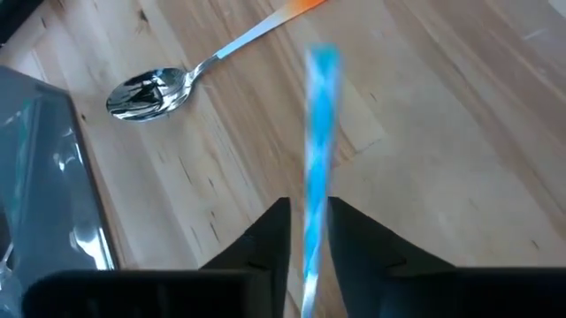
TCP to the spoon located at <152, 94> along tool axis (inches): 3.2
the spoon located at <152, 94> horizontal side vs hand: left
